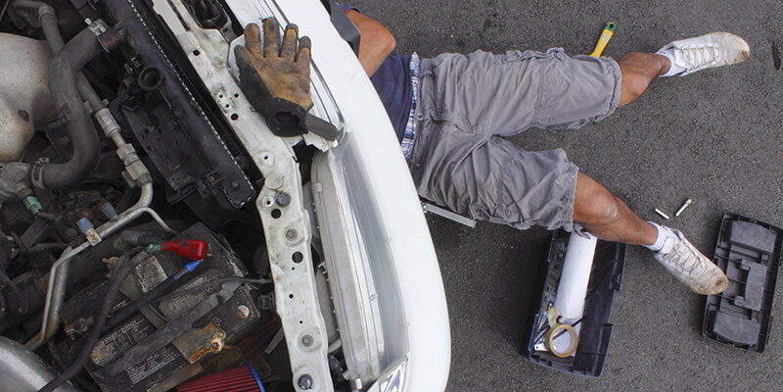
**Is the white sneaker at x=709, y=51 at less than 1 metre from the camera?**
no

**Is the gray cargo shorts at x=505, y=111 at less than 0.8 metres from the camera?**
no

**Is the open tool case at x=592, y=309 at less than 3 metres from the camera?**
yes

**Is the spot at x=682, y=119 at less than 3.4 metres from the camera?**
yes

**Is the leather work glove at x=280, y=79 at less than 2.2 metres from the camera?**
yes

